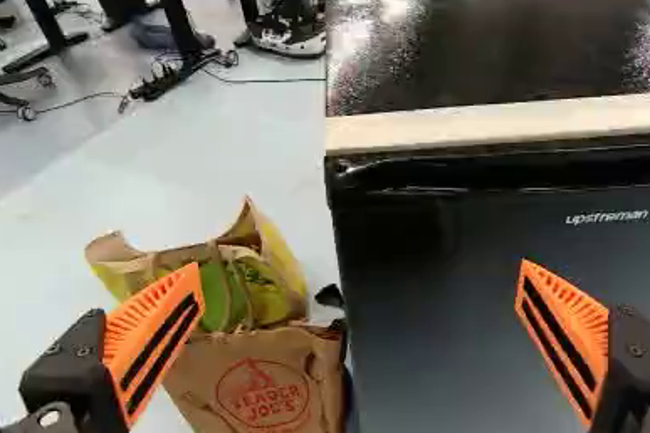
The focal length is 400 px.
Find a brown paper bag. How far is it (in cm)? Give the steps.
Location: (259, 391)
Endpoints: (167, 390), (343, 390)
Apparent span = 343 - 167 = 176 px
Actual span ~ 33.0 cm
Distance from the camera = focal length * actual span / apparent span = 400 * 33.0 / 176 = 75.0 cm
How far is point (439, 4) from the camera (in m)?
0.55
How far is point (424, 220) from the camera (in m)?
0.33
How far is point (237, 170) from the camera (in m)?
1.55
